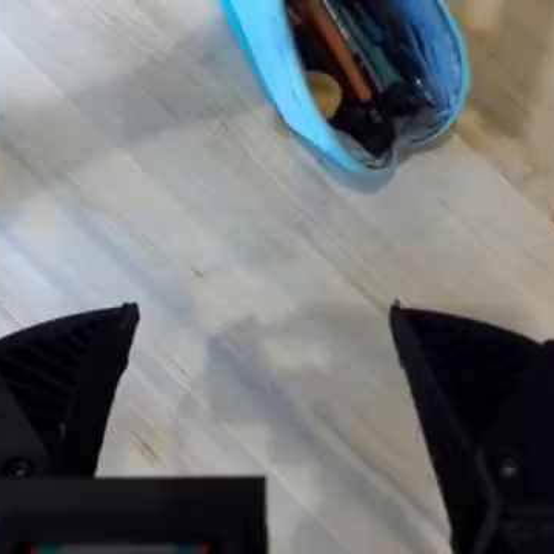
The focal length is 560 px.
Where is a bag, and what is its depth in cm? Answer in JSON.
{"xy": [360, 60], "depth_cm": 39.2}
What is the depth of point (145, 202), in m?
0.44
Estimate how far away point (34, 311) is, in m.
0.44
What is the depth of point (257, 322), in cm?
43.1
